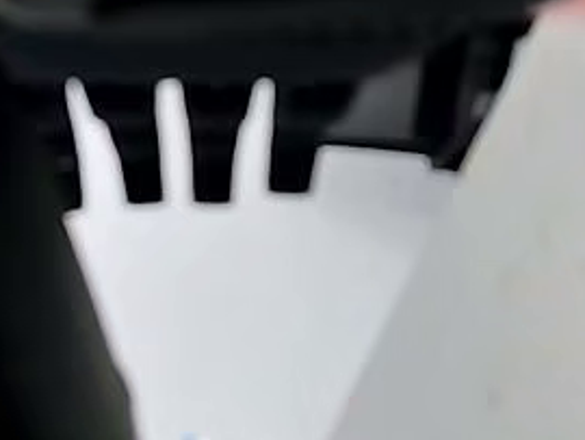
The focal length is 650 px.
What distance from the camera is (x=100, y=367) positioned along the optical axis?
59 mm

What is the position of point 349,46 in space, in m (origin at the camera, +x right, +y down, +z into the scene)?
(0.006, -0.020, 0.077)

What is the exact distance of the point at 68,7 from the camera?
57 mm

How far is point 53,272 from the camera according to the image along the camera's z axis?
5.3 cm

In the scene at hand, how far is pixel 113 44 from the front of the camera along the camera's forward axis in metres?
0.07

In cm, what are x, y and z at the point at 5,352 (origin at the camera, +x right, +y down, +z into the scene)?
(-2.2, 1.0, 4.9)

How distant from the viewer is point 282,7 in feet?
0.21

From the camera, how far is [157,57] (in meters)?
0.07

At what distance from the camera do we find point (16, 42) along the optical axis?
59mm

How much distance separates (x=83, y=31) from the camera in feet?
0.20

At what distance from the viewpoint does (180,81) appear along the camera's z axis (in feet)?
0.25
